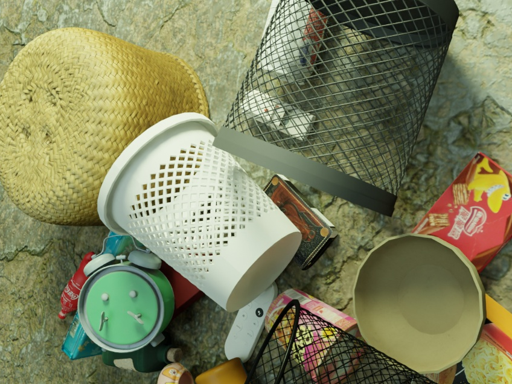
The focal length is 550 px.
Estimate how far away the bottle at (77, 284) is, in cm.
95.1
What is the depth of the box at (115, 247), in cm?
87.2
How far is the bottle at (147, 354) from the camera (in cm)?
85.1
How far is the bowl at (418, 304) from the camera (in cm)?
61.9
